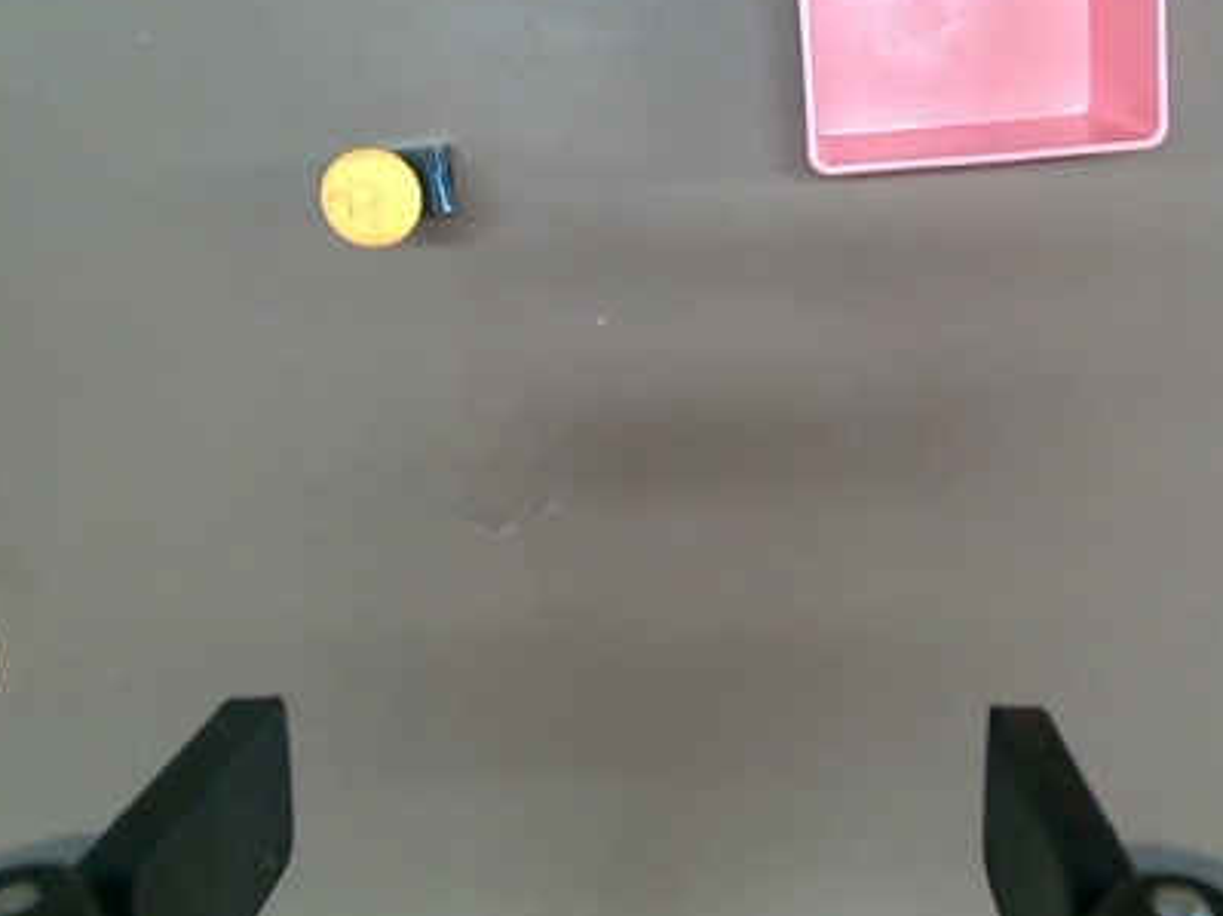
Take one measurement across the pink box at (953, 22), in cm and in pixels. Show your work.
Actual size ≈ 15.5 cm
Edges: (800, 34), (1167, 7)
Apparent size = sqrt((1167 - 800)^2 + (34 - 7)^2) = 368 px
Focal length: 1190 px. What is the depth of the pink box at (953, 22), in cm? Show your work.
Distance from the camera = focal length * actual size / apparent size = 1190 * 15.5 / 368 = 50.1 cm
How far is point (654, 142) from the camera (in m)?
0.540
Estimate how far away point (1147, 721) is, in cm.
60.4
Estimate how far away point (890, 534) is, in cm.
58.1
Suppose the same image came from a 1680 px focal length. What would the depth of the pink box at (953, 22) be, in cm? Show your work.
Distance from the camera = focal length * actual size / apparent size = 1680 * 15.5 / 368 = 70.8 cm
